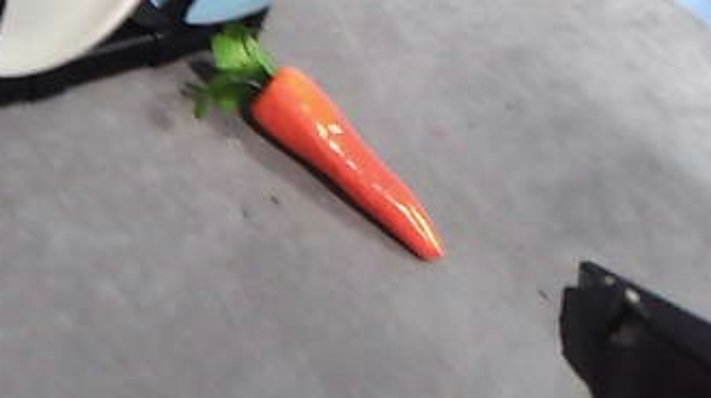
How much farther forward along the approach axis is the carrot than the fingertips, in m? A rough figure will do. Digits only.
0.42
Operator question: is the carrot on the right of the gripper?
Yep
